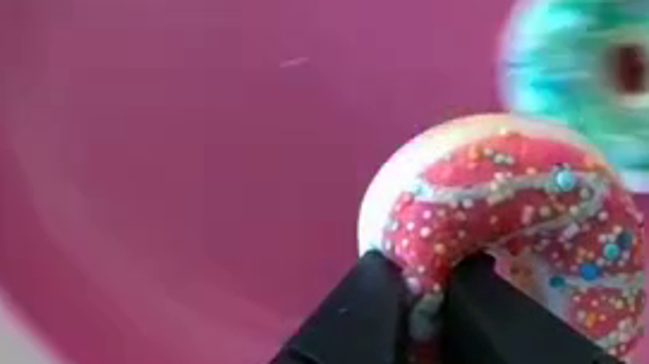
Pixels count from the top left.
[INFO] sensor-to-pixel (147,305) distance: 0.160 m
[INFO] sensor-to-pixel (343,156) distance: 0.170 m
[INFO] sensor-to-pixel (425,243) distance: 0.099 m
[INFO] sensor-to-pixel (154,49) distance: 0.175 m
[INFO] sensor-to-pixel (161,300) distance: 0.161 m
